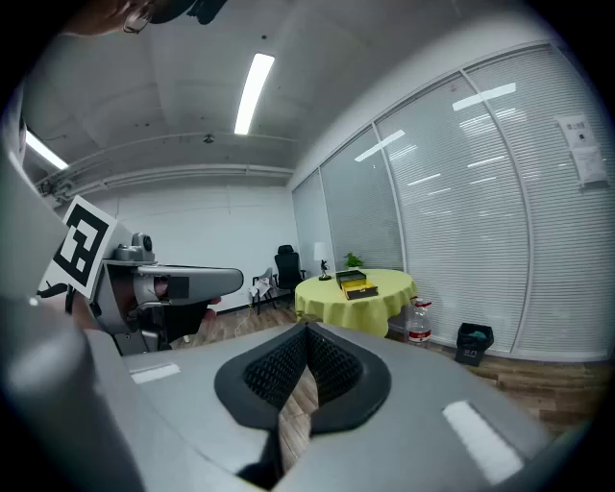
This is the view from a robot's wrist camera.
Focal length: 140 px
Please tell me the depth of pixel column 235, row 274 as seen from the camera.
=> ~15.0 centimetres
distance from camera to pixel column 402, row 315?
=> ~131.5 centimetres
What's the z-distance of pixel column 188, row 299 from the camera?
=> ~11.0 centimetres
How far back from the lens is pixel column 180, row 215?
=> ~225.9 centimetres
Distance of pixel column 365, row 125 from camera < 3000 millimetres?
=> yes
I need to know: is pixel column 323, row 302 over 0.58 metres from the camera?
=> yes
